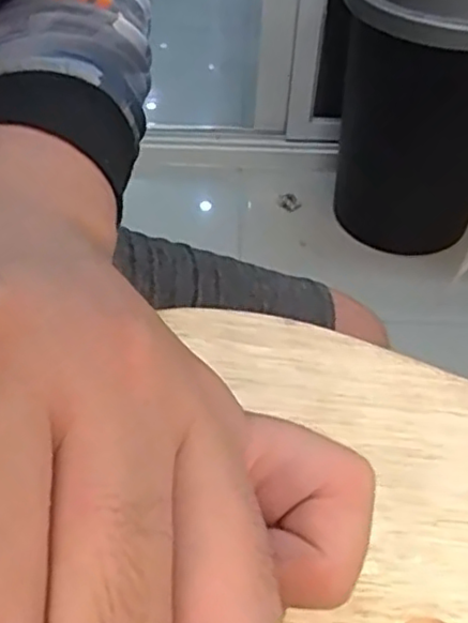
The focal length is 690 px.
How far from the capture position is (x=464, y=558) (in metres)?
0.174

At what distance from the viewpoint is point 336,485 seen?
0.142m

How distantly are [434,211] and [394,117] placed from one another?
20.3 centimetres

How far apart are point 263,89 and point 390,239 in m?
0.488

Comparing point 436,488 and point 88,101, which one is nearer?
point 436,488

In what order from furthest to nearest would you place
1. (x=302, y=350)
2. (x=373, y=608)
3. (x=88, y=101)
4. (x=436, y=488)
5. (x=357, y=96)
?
1. (x=357, y=96)
2. (x=88, y=101)
3. (x=302, y=350)
4. (x=436, y=488)
5. (x=373, y=608)

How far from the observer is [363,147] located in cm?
139.3

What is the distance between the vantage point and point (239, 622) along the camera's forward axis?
11.1 cm

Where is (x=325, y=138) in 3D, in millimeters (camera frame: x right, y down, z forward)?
(202, -387, 1539)

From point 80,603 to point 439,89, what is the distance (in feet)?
3.888

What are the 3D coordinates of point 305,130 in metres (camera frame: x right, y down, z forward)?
(0.164, -0.417, 1.577)

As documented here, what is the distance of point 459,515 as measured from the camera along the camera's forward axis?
0.595 feet

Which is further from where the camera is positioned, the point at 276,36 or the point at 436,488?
the point at 276,36

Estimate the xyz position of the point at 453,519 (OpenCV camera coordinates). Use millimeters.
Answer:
(56, 53, 180)

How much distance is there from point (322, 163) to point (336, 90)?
0.207 m

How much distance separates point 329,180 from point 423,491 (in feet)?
4.771

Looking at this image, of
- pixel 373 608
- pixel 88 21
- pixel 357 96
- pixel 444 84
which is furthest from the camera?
pixel 357 96

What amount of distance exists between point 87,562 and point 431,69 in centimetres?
117.5

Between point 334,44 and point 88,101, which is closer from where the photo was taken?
point 88,101

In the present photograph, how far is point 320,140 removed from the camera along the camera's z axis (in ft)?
5.090

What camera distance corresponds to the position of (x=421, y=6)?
1.078 meters

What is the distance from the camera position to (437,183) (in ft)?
4.273

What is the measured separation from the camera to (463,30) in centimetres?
106.8
